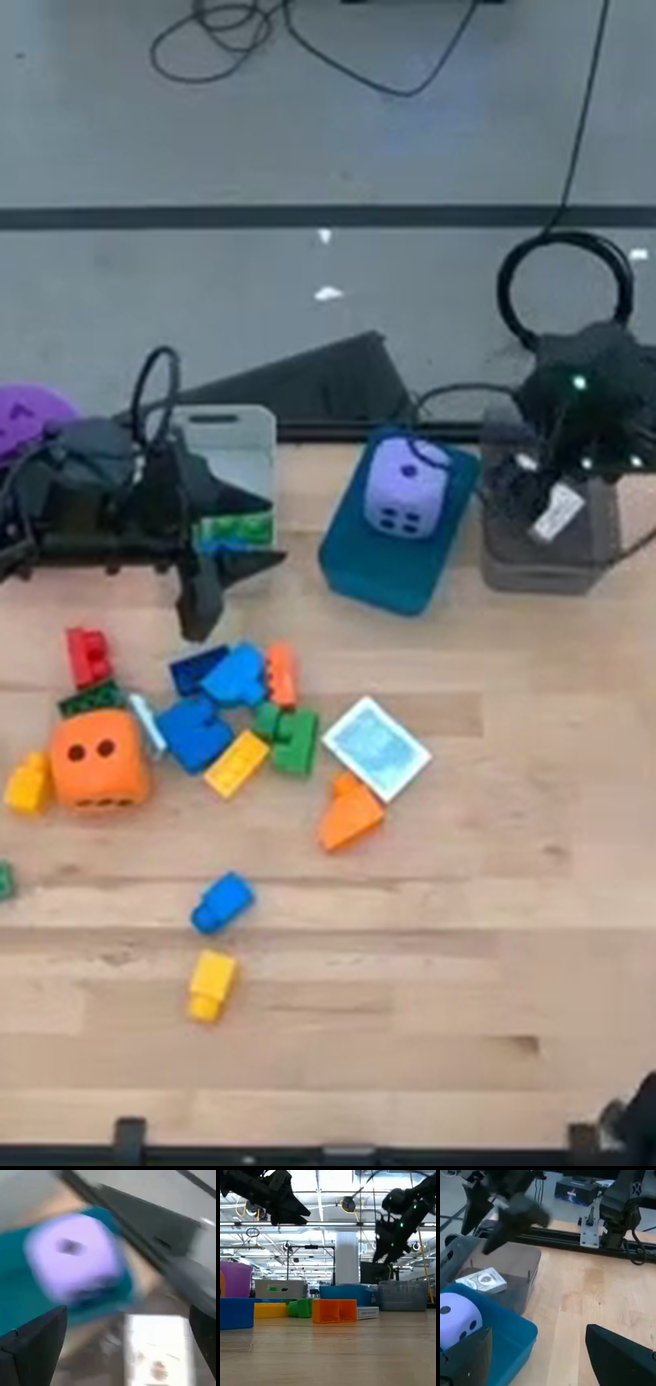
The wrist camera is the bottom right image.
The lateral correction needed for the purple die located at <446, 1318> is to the left.
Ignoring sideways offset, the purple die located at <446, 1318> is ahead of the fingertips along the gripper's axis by 18.4 centimeters.
